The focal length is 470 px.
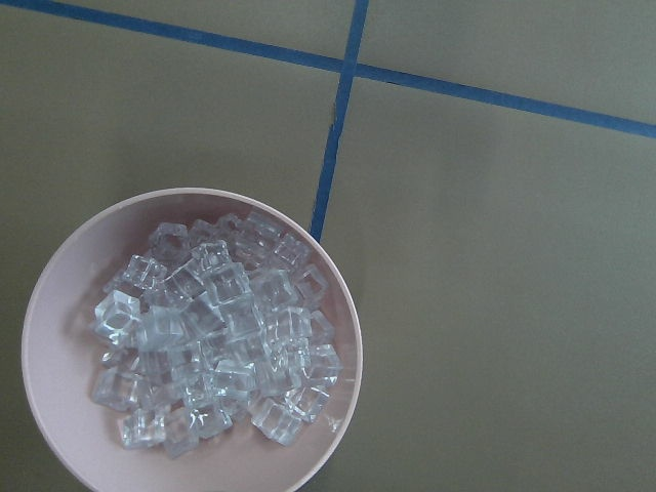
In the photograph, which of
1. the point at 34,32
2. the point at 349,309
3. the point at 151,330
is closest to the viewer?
the point at 349,309

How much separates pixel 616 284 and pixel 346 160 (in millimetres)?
238

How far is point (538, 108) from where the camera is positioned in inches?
14.65

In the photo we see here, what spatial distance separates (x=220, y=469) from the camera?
0.325 metres

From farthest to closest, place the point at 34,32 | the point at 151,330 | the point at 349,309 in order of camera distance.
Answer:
the point at 34,32 → the point at 151,330 → the point at 349,309

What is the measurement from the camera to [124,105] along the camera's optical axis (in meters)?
0.367

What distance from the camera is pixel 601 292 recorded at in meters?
0.379

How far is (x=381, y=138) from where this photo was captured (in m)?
0.372

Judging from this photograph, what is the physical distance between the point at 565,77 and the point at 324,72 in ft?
0.620

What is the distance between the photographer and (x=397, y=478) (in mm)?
381

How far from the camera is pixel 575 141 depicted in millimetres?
374

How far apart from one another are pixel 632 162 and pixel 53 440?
453mm

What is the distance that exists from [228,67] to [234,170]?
0.080 metres

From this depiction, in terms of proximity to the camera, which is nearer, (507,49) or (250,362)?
(250,362)

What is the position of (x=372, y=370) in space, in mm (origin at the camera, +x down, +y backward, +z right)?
(101, -378, 35)

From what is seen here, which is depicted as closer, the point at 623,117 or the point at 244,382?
the point at 244,382

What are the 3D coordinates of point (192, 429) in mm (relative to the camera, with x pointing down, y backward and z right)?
(129, -330, -96)

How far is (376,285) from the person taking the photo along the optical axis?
1.233 feet

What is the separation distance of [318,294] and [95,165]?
0.670 ft

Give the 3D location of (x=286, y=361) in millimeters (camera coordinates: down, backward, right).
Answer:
(79, -320, -29)

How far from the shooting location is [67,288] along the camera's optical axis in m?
0.300

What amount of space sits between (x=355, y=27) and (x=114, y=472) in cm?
35.8
